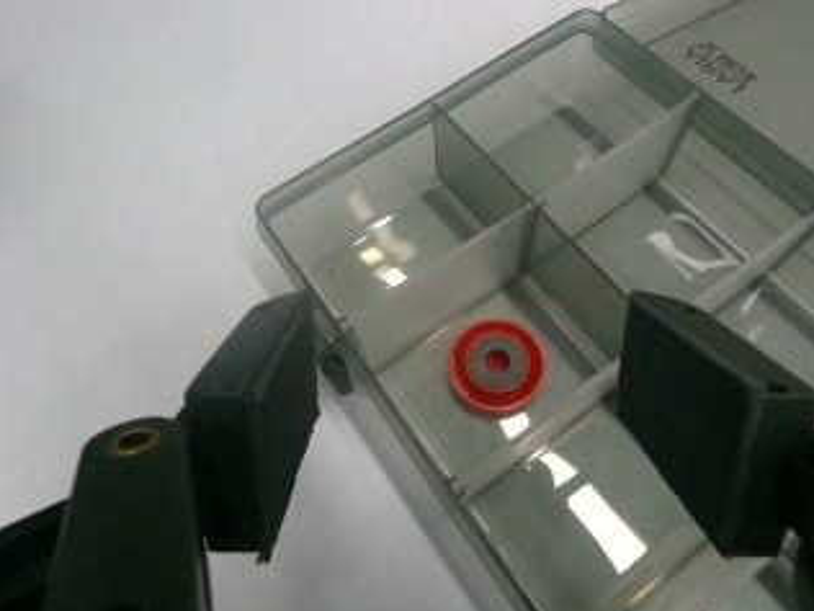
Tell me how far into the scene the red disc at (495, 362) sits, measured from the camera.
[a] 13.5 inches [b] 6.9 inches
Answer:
b
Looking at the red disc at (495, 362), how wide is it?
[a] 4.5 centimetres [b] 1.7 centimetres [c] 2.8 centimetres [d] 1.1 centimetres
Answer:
c
